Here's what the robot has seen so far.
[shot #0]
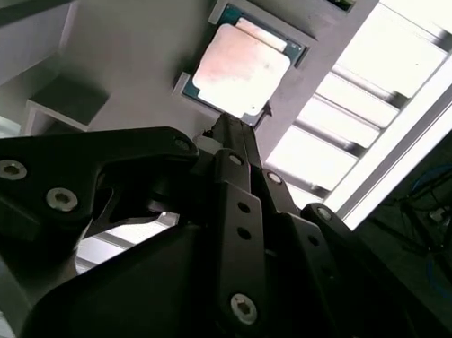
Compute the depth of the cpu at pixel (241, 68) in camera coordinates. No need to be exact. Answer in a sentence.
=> Its depth is about 7 inches.
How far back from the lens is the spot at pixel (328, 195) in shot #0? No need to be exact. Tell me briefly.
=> Close to 10 inches.
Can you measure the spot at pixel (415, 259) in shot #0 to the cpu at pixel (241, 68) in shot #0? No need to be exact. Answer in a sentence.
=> It's about 59 inches.
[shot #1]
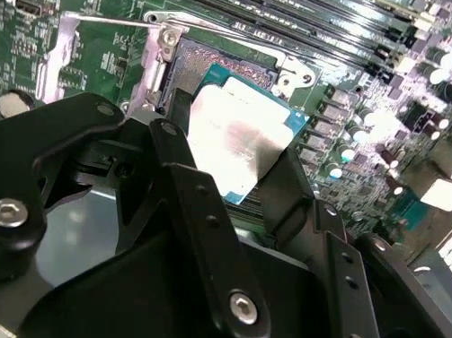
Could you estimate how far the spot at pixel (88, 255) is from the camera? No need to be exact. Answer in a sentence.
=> It's 8 inches away.
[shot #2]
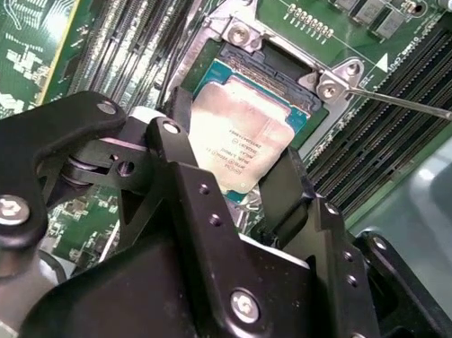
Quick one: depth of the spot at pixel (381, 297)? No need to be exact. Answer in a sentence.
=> That's 4 inches.
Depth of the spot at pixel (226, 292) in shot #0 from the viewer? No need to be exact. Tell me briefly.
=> Close to 3 inches.
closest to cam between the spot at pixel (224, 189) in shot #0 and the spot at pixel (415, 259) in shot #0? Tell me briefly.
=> The spot at pixel (224, 189) in shot #0, it seems.
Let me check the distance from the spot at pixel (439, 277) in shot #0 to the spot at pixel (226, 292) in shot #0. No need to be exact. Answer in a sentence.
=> I'd say 68 inches.
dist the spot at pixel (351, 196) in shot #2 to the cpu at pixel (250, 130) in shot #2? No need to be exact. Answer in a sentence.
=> My estimate is 3 inches.
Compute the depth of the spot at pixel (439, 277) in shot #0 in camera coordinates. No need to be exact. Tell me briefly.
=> About 59 inches from the camera.
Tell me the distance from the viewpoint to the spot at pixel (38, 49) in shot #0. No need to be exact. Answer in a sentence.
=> I'd say 7 inches.
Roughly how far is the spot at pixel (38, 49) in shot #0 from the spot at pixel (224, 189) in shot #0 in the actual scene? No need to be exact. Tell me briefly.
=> Roughly 5 inches.
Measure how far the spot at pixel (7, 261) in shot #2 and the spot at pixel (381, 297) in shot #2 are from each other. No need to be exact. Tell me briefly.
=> About 4 inches apart.
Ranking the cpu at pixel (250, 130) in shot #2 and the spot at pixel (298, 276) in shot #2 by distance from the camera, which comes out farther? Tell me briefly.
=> The cpu at pixel (250, 130) in shot #2, I'd say.
